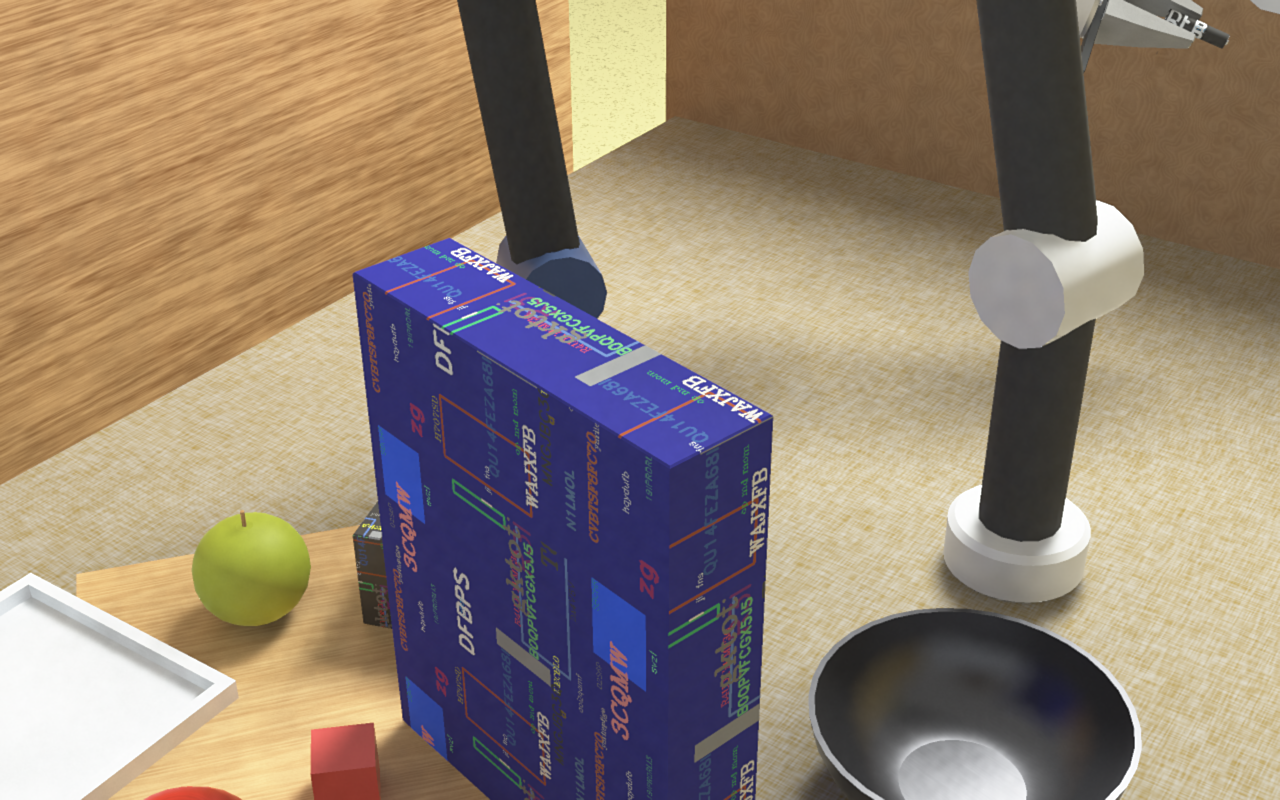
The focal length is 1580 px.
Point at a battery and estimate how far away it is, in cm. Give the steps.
Pixel: (1198, 29)
Edges: (1166, 15), (1227, 42)
Apparent size = √((1227 − 1166)² + (42 − 15)²) = 67 px
Actual size ≈ 4.5 cm
Depth = focal length × actual size ÷ apparent size = 1580 × 4.5 ÷ 67 = 106.1 cm
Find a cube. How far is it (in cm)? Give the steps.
Pixel: (345, 763)
Edges: (310, 763), (378, 760)
Apparent size = √((378 − 310)² + (763 − 760)²) = 68 px
Actual size ≈ 3.3 cm
Depth = focal length × actual size ÷ apparent size = 1580 × 3.3 ÷ 68 = 76.7 cm
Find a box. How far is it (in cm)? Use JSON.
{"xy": [562, 539], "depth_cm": 64.9}
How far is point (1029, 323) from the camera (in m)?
0.840
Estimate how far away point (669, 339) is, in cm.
120.3
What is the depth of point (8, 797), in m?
0.797
